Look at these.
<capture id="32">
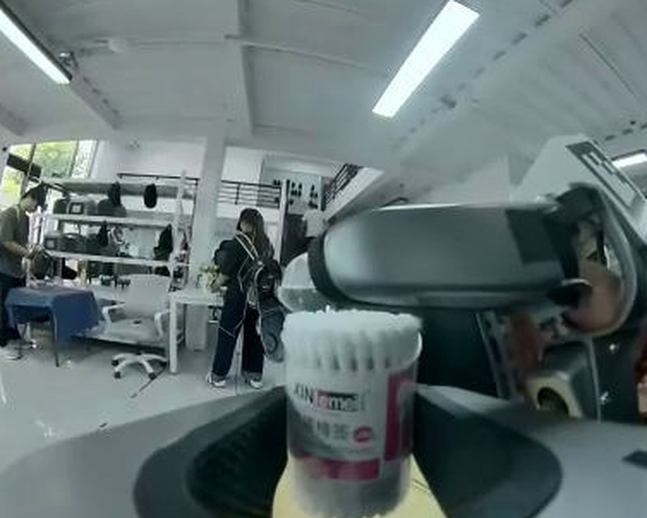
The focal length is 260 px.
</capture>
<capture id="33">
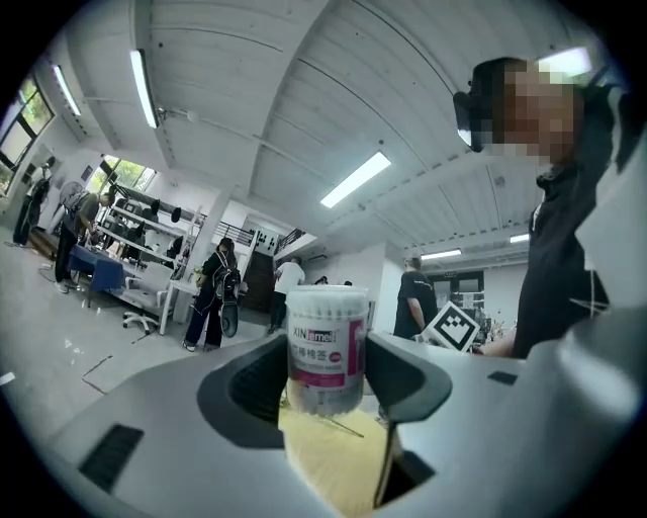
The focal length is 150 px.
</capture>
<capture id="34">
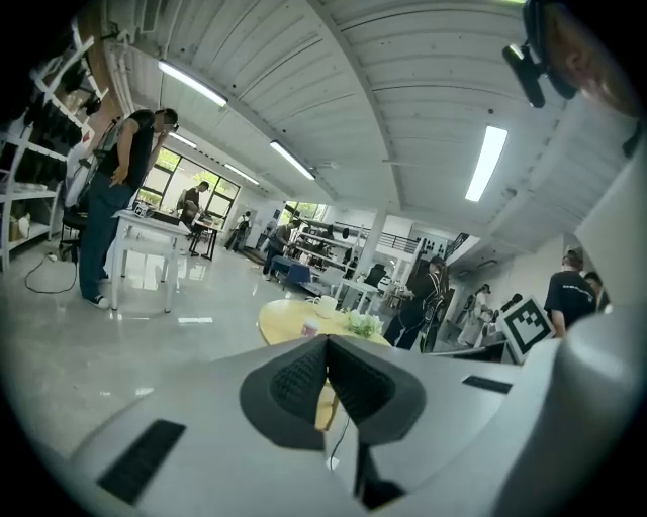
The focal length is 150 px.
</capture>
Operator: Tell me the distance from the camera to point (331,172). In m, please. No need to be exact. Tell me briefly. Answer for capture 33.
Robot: 2.1 metres or so.
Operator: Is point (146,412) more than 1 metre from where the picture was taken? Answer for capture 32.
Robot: Yes
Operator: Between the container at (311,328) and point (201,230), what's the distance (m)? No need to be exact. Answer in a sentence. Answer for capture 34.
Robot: That's roughly 3.9 metres.
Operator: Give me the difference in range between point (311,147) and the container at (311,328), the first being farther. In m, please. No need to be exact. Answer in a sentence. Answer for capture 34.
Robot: The gap is 2.1 metres.
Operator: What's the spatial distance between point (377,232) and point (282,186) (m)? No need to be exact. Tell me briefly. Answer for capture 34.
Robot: About 3.3 metres apart.
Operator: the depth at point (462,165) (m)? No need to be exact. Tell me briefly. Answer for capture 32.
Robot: 3.6 metres, roughly.
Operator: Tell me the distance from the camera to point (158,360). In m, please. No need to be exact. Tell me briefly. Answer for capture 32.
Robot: Approximately 2.4 metres.
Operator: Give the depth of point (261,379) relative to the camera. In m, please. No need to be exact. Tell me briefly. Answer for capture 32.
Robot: Close to 2.3 metres.
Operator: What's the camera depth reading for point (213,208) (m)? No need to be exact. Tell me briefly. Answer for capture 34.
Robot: Approximately 4.2 metres.
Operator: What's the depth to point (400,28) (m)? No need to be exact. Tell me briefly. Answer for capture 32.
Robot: Roughly 1.5 metres.
